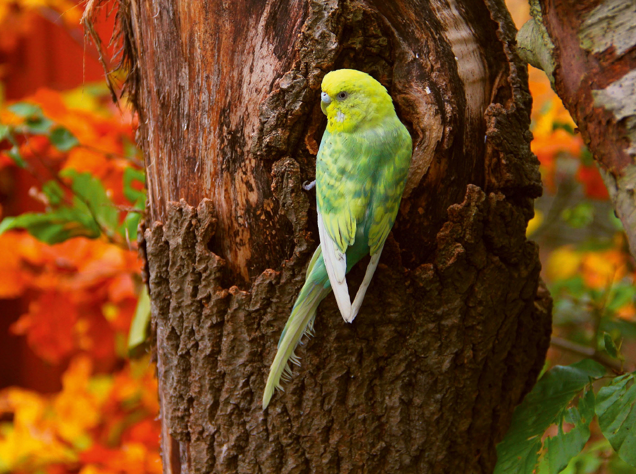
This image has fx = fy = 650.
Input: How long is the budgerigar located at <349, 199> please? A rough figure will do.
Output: 0.19 meters
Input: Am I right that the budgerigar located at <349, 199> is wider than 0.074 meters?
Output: no
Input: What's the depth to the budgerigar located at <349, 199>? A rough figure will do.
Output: 0.36 meters
